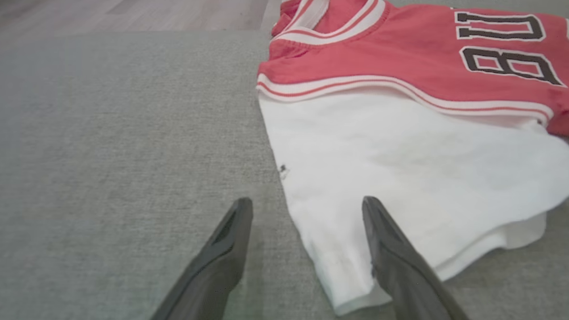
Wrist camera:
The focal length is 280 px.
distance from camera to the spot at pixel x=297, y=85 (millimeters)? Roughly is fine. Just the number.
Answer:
170
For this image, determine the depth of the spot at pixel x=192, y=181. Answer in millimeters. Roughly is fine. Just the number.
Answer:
126
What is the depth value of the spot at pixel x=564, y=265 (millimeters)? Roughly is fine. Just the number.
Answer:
90
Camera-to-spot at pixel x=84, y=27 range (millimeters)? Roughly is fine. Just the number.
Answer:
1217
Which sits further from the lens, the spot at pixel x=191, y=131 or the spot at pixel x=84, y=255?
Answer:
spot at pixel x=191, y=131
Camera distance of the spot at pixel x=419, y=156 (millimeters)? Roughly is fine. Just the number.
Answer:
122
